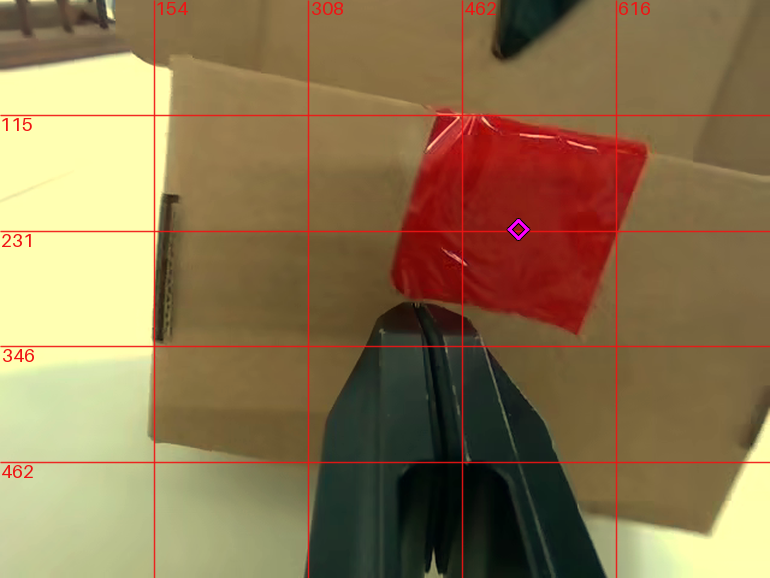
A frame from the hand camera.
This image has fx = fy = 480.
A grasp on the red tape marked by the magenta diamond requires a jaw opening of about 4 cm.
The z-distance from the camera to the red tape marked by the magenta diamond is 9 cm.
